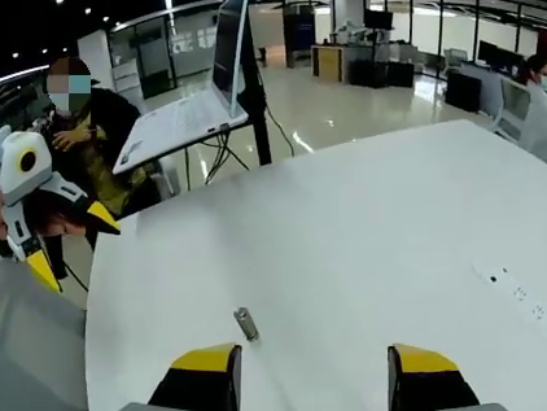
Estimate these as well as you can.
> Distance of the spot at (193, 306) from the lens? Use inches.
around 13.7 in
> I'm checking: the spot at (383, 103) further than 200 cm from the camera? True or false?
true
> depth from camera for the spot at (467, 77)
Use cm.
around 307.6 cm
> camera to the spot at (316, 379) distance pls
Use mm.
around 246 mm
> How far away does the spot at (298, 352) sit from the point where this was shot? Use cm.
around 27.6 cm
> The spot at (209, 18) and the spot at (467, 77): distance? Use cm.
around 492.9 cm
